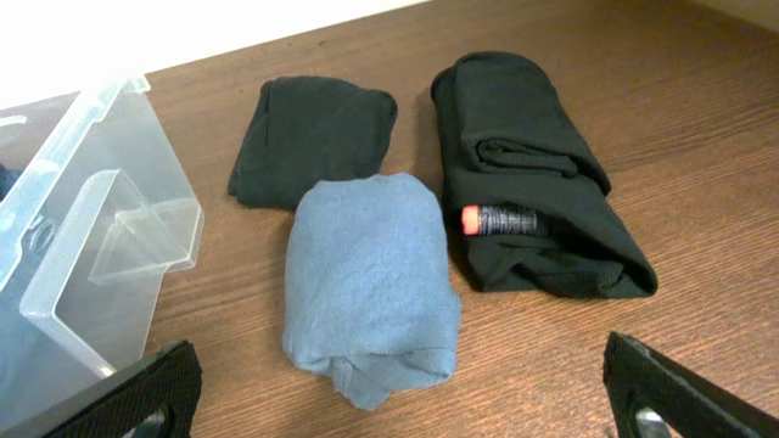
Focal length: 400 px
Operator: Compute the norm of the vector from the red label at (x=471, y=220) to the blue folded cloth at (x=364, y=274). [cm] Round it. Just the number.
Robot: 9
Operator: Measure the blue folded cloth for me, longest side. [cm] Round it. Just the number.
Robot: 13
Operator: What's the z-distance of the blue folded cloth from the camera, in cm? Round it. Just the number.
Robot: 19
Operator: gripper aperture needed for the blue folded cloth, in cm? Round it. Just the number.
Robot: 9
